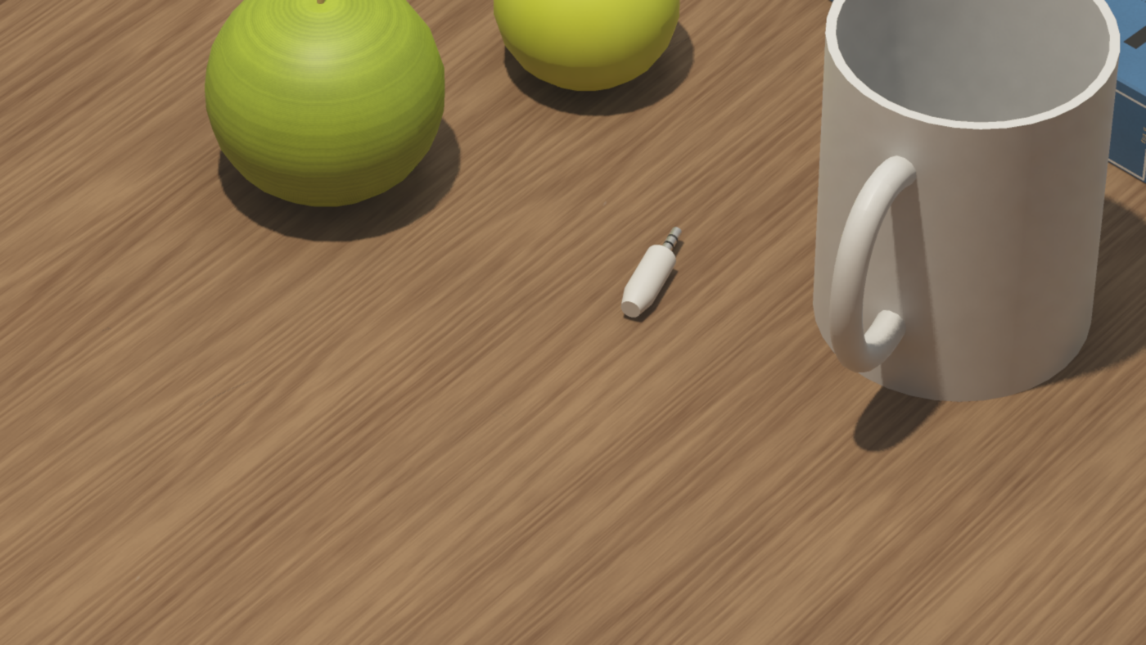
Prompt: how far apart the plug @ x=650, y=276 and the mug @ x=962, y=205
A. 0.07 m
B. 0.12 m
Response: B. 0.12 m

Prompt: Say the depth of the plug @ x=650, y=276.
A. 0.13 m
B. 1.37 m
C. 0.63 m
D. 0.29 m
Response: B. 1.37 m

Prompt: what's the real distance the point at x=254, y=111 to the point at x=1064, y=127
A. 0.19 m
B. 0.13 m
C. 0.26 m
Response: C. 0.26 m

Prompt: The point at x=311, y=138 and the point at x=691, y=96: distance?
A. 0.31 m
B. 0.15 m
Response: B. 0.15 m

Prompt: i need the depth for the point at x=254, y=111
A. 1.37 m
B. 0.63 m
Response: A. 1.37 m

